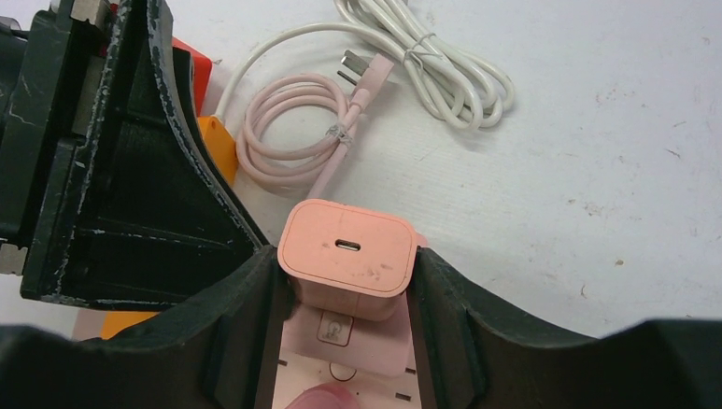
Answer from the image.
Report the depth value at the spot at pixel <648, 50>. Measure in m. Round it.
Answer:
Looks like 0.31 meters.
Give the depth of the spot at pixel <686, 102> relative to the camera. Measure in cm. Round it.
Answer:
Close to 28 centimeters.
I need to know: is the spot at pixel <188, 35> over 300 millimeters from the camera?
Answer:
yes
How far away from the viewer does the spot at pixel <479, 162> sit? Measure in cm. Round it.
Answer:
About 28 centimeters from the camera.
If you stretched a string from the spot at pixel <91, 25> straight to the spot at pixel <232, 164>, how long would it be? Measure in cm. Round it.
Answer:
approx 18 centimeters
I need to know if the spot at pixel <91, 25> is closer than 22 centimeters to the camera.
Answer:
yes
